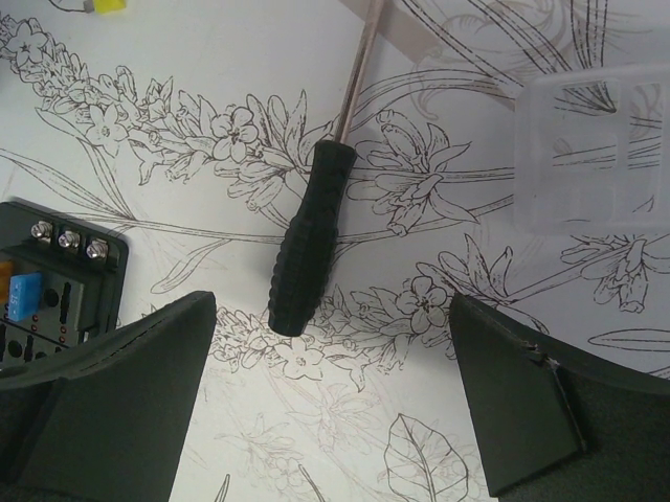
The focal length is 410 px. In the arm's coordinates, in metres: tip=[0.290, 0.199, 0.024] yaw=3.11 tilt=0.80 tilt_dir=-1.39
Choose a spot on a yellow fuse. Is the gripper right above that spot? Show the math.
Yellow fuse: at (5, 267)
Spot straight below the gripper: (334, 293)
Error right in the picture: about -0.139 m
Error up in the picture: about 0.010 m
Picture right, in the arm's axes = (cos(yaw), sin(yaw)) = (cos(3.11), sin(3.11)) = (-1.000, 0.032)
Picture up, in the arm's axes = (-sin(yaw), cos(yaw)) = (-0.032, -1.000)
Move = error right * picture right + error up * picture up = -0.139 * (-1.000, 0.032) + 0.010 * (-0.032, -1.000) = (0.139, -0.014) m
Goal = tip + move = (0.290, 0.199) + (0.139, -0.014) = (0.429, 0.185) m
Distance to move = sqrt(0.139^2 + (-0.014)^2) = 0.140 m
Lined up (within 0.02 m)? 0.140 >= 0.02, so no
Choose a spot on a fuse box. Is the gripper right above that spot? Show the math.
Fuse box: at (61, 264)
Spot straight below the gripper: (334, 293)
Error right in the picture: about -0.116 m
Error up in the picture: about 0.010 m
Picture right, in the arm's axes = (cos(yaw), sin(yaw)) = (cos(3.11), sin(3.11)) = (-1.000, 0.032)
Picture up, in the arm's axes = (-sin(yaw), cos(yaw)) = (-0.032, -1.000)
Move = error right * picture right + error up * picture up = -0.116 * (-1.000, 0.032) + 0.010 * (-0.032, -1.000) = (0.116, -0.014) m
Goal = tip + move = (0.290, 0.199) + (0.116, -0.014) = (0.406, 0.185) m
Distance to move = sqrt(0.116^2 + (-0.014)^2) = 0.117 m
Lined up (within 0.02 m)? 0.117 >= 0.02, so no
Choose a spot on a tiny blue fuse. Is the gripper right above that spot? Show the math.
Tiny blue fuse: at (24, 287)
Spot straight below the gripper: (334, 293)
Error right in the picture: about -0.124 m
Error up in the picture: about 0.002 m
Picture right, in the arm's axes = (cos(yaw), sin(yaw)) = (cos(3.11), sin(3.11)) = (-1.000, 0.032)
Picture up, in the arm's axes = (-sin(yaw), cos(yaw)) = (-0.032, -1.000)
Move = error right * picture right + error up * picture up = -0.124 * (-1.000, 0.032) + 0.002 * (-0.032, -1.000) = (0.124, -0.006) m
Goal = tip + move = (0.290, 0.199) + (0.124, -0.006) = (0.414, 0.193) m
Distance to move = sqrt(0.124^2 + (-0.006)^2) = 0.124 m
Lined up (within 0.02 m)? 0.124 >= 0.02, so no
